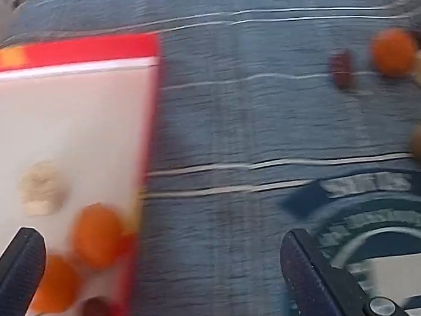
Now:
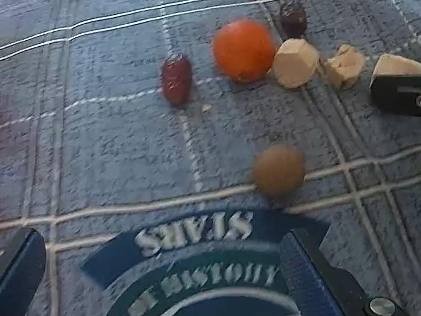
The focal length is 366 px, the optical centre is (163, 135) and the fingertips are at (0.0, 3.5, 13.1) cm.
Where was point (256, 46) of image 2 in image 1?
[406, 50]
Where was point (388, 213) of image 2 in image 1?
out of view
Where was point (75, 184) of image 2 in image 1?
[267, 140]
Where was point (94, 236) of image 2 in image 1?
[290, 181]
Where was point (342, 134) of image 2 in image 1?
out of view
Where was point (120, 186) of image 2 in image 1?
[307, 144]
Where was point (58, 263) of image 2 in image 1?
[257, 202]
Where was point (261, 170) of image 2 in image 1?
[415, 143]
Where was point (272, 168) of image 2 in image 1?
out of view
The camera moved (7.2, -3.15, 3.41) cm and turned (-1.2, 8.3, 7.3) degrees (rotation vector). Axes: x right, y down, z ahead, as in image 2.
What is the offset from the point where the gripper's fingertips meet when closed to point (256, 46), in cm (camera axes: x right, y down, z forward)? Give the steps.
In image 1: (406, 50)
Lens distortion: too large to triangulate
Depth by eye ≈ 17.7 cm
Right of the camera ≈ 4.7 cm
Down from the camera ≈ -4.5 cm
From the fingertips = (right, down, depth) - fingertips = (4.7, -4.5, 17.7) - (0.0, 3.5, 13.1) = (4.7, -8.0, 4.6) cm
If I closed now, would that point be between the fingertips? no
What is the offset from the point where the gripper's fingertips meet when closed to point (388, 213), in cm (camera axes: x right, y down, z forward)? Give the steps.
In image 1: out of view, so can't triangulate
Depth by eye ≈ 13.5 cm
Right of the camera ≈ 9.8 cm
Down from the camera ≈ 3.4 cm
From the fingertips = (right, down, depth) - fingertips = (9.8, 3.4, 13.5) - (0.0, 3.5, 13.1) = (9.8, -0.1, 0.4) cm
If I closed now, would that point be between the fingertips? no
